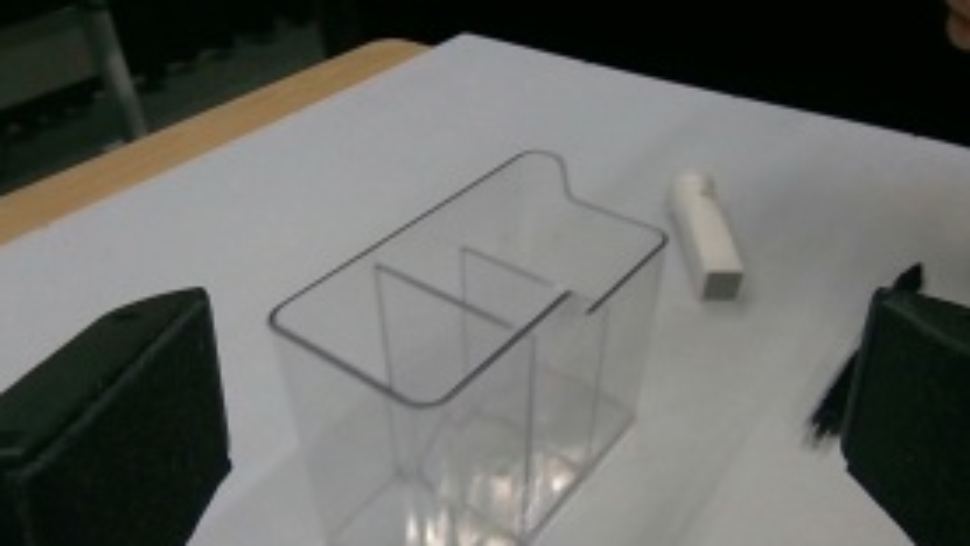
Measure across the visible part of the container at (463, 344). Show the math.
Actual size ~ 14.5 cm
Edge pixels: (323, 519), (590, 205)
Size in the image = sqrt((590 - 323)**2 + (519 - 205)**2) = 412 px
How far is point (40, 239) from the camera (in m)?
0.43
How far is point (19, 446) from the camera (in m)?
0.06
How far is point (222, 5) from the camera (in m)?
2.47
